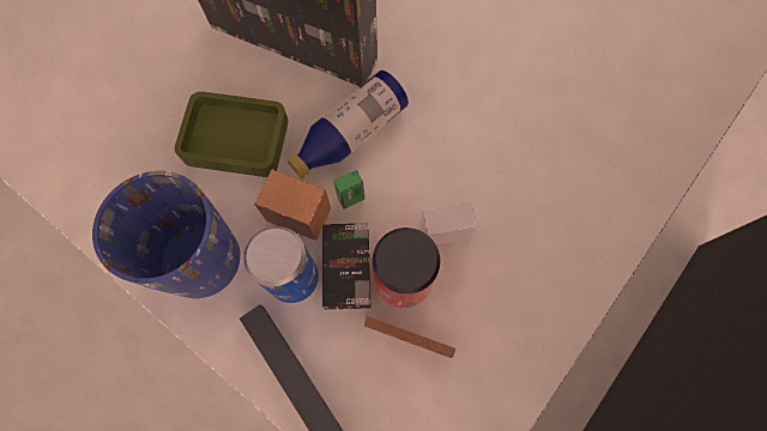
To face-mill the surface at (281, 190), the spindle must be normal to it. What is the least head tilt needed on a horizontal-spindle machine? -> About 90°.
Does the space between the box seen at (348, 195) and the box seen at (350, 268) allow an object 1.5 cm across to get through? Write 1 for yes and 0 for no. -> 1
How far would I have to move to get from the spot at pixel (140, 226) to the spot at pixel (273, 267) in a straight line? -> About 18.6 cm.
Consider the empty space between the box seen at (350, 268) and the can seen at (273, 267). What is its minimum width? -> About 0.7 cm.
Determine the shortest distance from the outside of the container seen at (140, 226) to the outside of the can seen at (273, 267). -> About 3.1 cm.
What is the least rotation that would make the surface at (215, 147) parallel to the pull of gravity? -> About 90°.
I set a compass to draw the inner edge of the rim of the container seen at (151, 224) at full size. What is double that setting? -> About 11.1 cm.
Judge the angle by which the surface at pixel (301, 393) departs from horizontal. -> About 0°.
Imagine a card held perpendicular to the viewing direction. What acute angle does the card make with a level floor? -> About 18°.
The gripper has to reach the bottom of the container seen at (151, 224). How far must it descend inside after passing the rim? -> About 14.4 cm.
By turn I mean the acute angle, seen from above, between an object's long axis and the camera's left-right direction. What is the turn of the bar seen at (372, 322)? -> About 20°.
